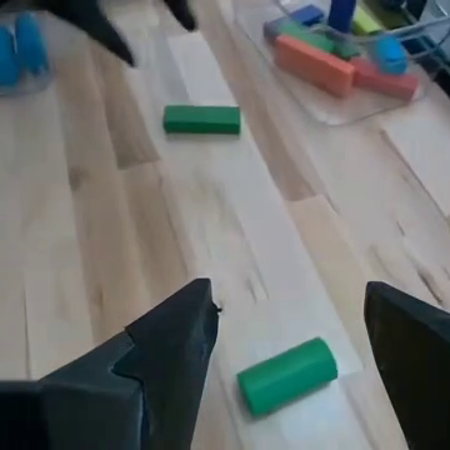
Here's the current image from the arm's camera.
Input: Figure out the distance from the fingertips to the green cylinder at (285, 373). (in millimeters)
Output: 164
